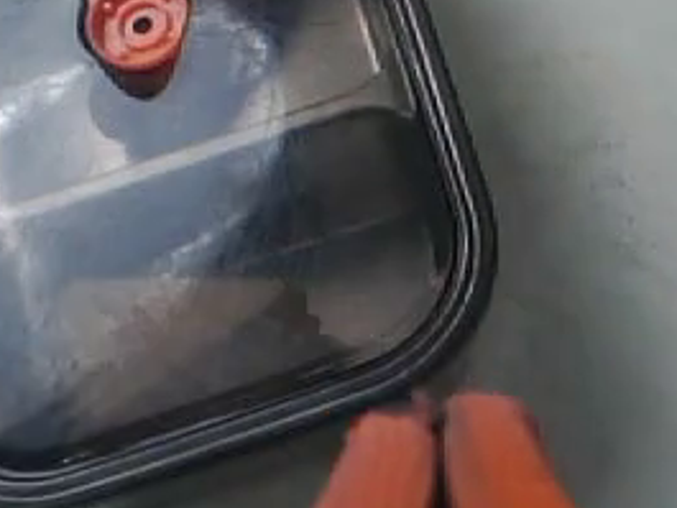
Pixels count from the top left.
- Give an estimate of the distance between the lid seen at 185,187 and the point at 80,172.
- About 2.9 cm.
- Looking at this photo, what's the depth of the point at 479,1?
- About 41.4 cm.
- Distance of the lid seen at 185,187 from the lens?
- About 32.9 cm.
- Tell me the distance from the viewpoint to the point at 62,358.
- About 31.5 cm.
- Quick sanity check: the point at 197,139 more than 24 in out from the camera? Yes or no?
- No.
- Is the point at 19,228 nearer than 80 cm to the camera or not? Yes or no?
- Yes.
